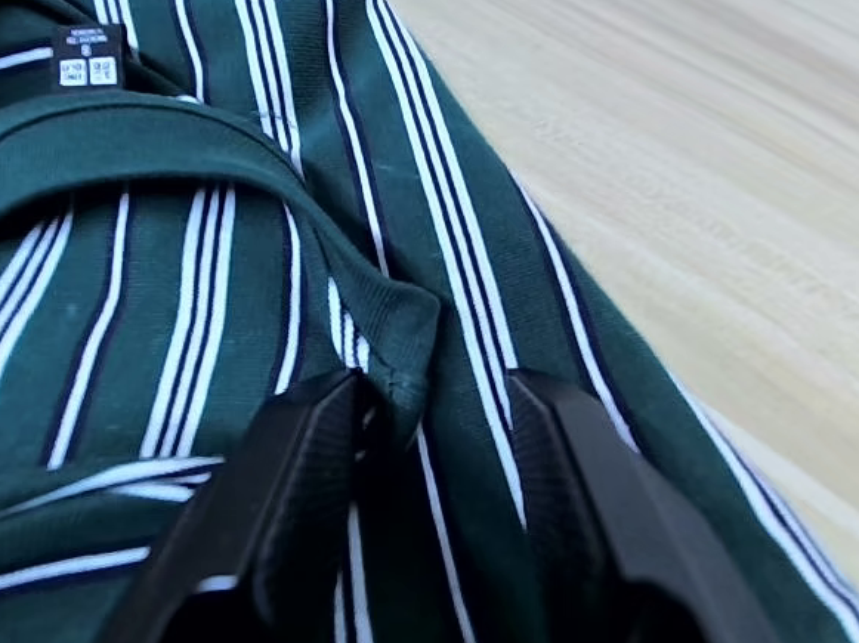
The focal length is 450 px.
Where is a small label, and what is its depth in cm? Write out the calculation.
Pixel: (89, 50)
Endpoints: (53, 59), (123, 59)
Size in the image = 123 - 53 = 70 px
Actual size: about 1.9 cm
Depth = focal length * actual size / size in the image = 450 * 1.9 / 70 = 12.2 cm
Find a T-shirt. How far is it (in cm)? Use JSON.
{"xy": [226, 228], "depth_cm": 11.0}
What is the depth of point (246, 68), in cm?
13.1
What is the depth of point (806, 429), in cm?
9.7
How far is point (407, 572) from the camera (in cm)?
8.4
